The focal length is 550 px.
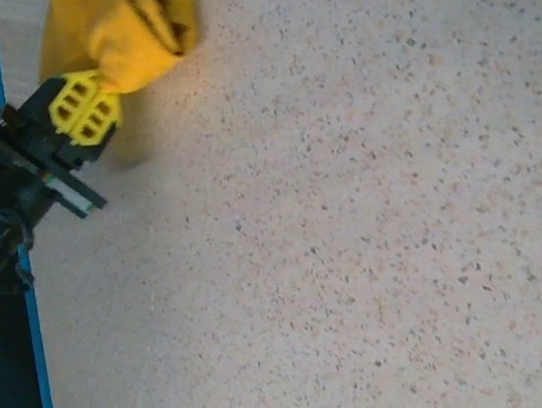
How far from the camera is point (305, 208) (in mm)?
317

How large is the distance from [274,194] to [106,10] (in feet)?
0.557

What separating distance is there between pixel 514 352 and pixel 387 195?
0.096 meters

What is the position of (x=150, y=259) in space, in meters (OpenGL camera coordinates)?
(-0.101, -0.048, -0.465)

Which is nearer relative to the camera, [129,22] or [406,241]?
[406,241]

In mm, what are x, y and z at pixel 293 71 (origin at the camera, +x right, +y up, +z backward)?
(14, 75, -320)

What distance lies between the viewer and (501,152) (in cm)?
22.5

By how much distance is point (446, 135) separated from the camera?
0.802 ft

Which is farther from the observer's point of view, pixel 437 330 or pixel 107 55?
pixel 107 55

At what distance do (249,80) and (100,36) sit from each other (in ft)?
0.372

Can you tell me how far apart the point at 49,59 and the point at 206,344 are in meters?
0.255

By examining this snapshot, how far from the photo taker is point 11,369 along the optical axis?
0.747 m

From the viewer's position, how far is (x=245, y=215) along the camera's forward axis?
14.22 inches

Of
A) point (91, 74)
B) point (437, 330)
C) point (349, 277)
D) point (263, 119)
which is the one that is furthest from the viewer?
point (91, 74)

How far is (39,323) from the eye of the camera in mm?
734

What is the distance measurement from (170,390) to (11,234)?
179mm

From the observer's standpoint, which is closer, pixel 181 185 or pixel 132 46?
pixel 132 46

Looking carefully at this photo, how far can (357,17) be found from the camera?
11.10 inches

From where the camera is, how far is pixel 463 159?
9.39 inches

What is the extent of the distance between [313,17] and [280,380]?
218 millimetres

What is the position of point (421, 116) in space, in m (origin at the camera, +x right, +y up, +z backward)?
(0.071, 0.041, -0.255)

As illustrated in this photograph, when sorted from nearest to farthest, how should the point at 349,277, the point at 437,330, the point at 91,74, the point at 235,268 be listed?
the point at 437,330 < the point at 349,277 < the point at 235,268 < the point at 91,74

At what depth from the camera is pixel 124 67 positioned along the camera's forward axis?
1.305 feet
